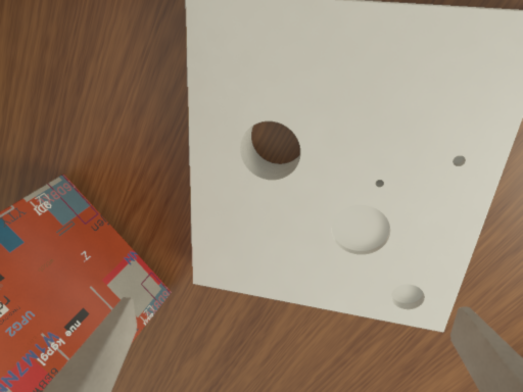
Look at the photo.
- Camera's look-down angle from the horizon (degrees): 62
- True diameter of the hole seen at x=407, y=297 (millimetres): 19
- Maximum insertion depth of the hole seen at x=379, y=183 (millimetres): 6
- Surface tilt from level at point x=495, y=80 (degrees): 0
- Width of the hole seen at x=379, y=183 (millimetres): 4
